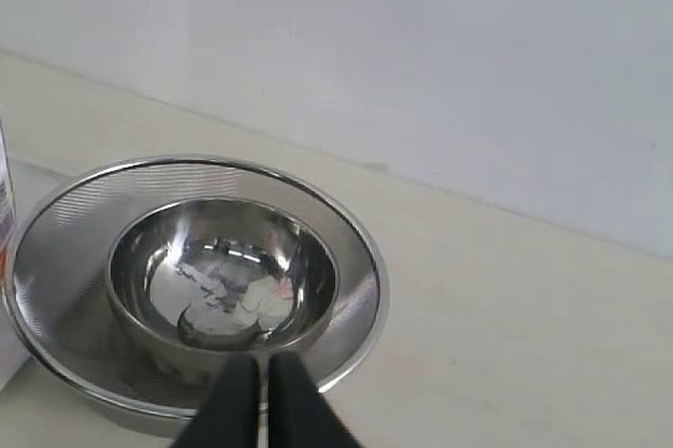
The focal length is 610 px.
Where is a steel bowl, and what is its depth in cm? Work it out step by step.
Location: (216, 276)
Opposite edges: (114, 312), (332, 259)
Size in pixels = sqrt((332 - 114)**2 + (312 - 259)**2) = 224 px
True size ~ 14.5 cm
Depth = focal length * true size / size in pixels = 610 * 14.5 / 224 = 39.5 cm
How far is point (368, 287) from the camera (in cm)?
38.8
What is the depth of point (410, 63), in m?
0.537
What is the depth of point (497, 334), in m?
0.462
